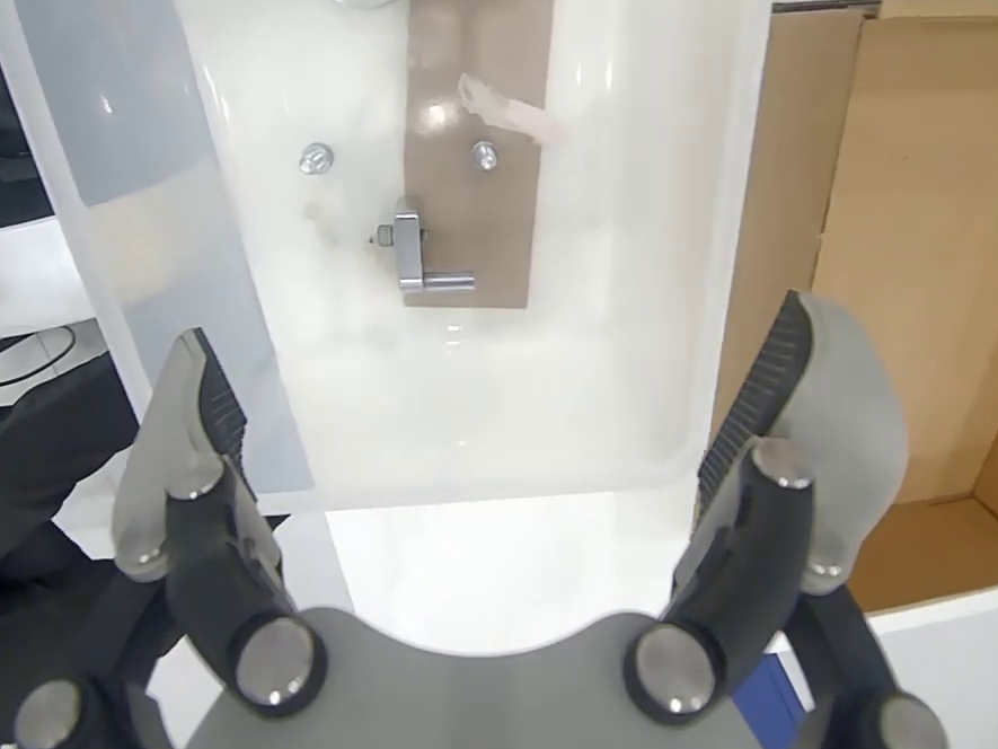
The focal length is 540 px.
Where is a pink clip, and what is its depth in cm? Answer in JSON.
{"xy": [513, 112], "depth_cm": 23.2}
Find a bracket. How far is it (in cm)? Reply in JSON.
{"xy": [417, 258], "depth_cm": 25.2}
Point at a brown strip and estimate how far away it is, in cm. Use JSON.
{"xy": [479, 33], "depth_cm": 21.6}
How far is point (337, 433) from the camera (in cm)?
30.1
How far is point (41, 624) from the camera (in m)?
0.673
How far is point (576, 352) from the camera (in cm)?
29.0
